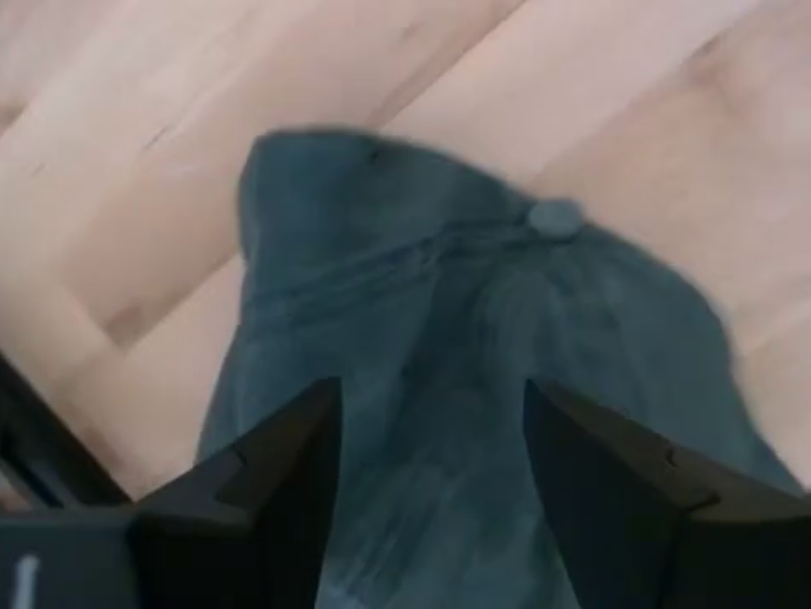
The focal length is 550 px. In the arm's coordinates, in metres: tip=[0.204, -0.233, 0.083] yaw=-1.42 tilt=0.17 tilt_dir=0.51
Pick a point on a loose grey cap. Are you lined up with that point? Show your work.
Loose grey cap: at (484, 373)
Going straight down, the gripper lands at: (430, 318)
Gap right in the image ≈ 0.019 m
Gap up in the image ≈ -0.020 m
Image right, in the arm's axes = (cos(yaw), sin(yaw)) = (cos(-1.42), sin(-1.42)) = (0.150, -0.989)
Image up, in the arm's axes = (-sin(yaw), cos(yaw)) = (0.989, 0.150)
Move = gap right × image right + gap up × image up = 0.019 × (0.150, -0.989) + (-0.020) × (0.989, 0.150) = (-0.017, -0.022) m
Goal = tip + move = (0.204, -0.233) + (-0.017, -0.022) = (0.187, -0.255) m
Distance to move = √((-0.017)² + (-0.022)²) = 0.028 m
Lined up (within 0.02 m)? 0.028 ≥ 0.02, so no
